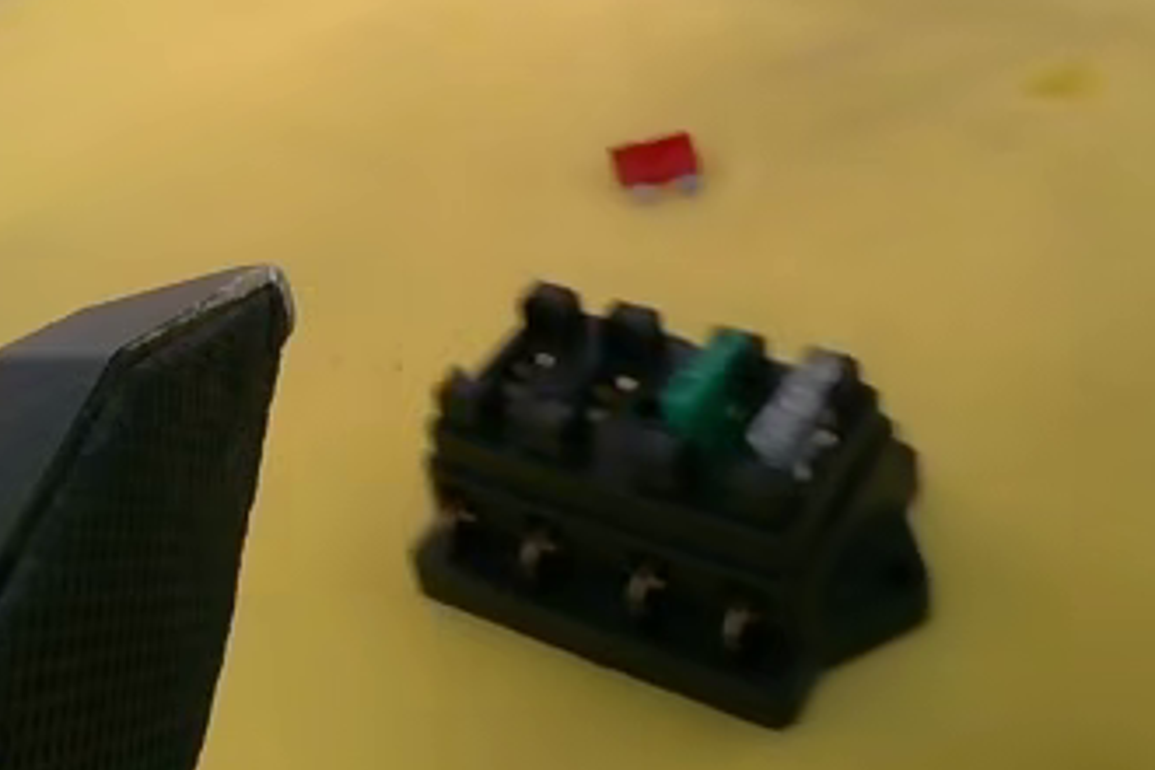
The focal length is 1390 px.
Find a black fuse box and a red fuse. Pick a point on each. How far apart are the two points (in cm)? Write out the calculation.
Black fuse box: pixel (670, 509), depth ≈ 18.8 cm
Red fuse: pixel (645, 166), depth ≈ 30.4 cm
Offset across the image ≈ 5.0 cm
Depth offset = 30.4 - 18.8 = 11.6 cm
Straight-line distance = sqrt(offset across the image^2 + depth offset^2) = sqrt(5.0^2 + 11.6^2) = 12.6 cm
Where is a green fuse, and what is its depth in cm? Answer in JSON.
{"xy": [701, 411], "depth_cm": 19.1}
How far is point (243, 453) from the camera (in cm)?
9.2
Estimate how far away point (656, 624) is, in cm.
19.3
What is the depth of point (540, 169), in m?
0.32
